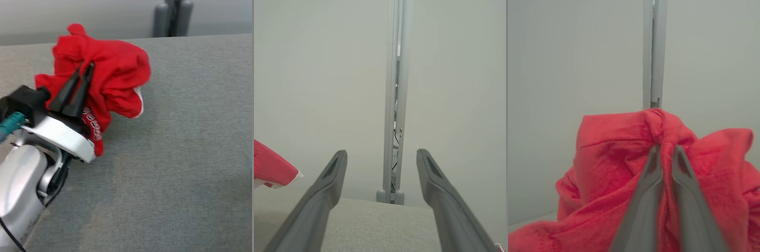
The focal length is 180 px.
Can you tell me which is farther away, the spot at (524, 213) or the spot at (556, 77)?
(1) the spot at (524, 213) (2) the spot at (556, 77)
(1)
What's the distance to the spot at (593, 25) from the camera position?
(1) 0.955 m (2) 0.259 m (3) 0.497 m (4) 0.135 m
(3)
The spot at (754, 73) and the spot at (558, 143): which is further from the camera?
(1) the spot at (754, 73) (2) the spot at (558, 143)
(1)
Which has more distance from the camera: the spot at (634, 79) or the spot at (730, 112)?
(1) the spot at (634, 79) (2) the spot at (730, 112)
(2)
